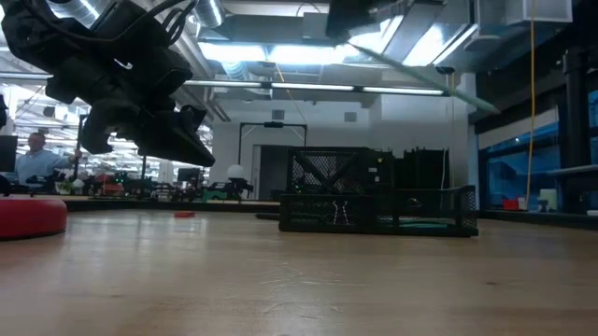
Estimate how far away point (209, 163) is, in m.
0.361
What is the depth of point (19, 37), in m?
0.346
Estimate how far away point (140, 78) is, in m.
0.338
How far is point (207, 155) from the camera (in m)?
0.360
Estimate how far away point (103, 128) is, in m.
0.280
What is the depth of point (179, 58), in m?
0.361
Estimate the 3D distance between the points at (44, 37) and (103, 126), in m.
0.169
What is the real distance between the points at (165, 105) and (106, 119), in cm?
11.1
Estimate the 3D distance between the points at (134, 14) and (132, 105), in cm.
14.1
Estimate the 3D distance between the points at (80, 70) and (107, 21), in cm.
6.7
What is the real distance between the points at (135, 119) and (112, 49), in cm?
9.9
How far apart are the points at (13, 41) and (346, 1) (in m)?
0.374
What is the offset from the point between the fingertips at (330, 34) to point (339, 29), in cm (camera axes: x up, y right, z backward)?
0.2, 0.9, 0.7
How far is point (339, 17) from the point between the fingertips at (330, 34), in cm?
2.1
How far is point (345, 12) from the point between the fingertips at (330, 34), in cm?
2.7
